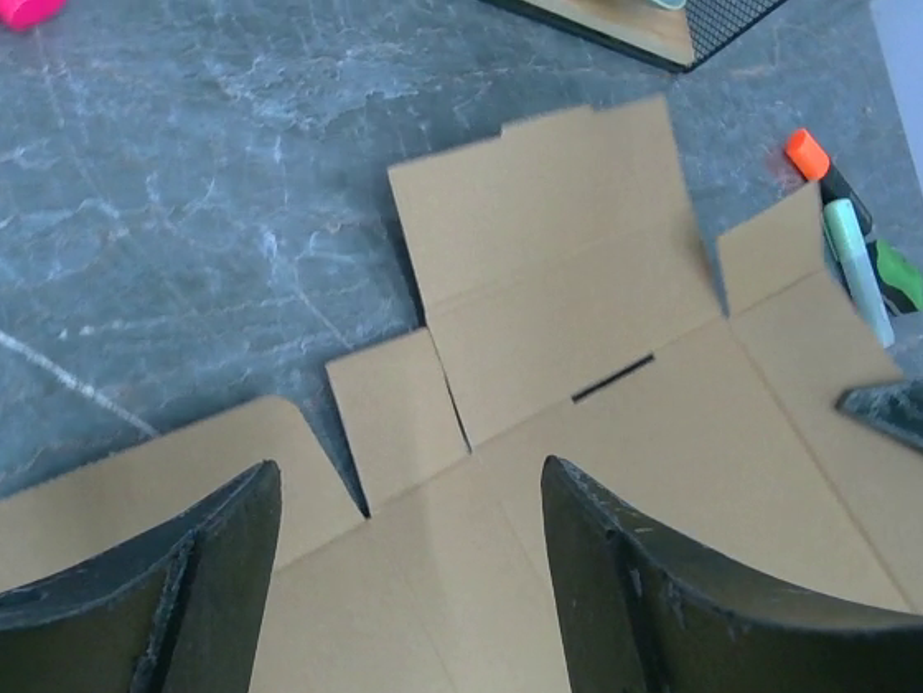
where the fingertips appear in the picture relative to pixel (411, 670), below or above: above
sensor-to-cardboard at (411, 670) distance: 25 cm
